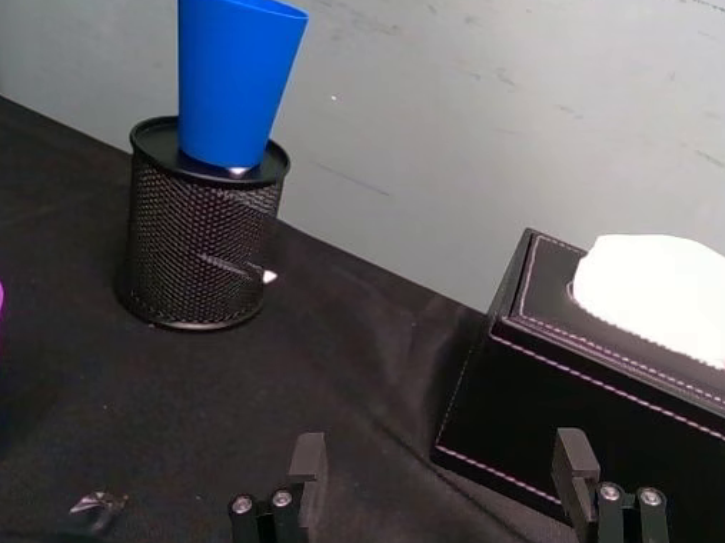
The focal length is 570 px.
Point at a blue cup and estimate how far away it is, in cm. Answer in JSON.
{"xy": [235, 70], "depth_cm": 26.2}
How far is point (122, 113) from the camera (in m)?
0.814
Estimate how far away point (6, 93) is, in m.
0.879
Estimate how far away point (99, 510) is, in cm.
21.4
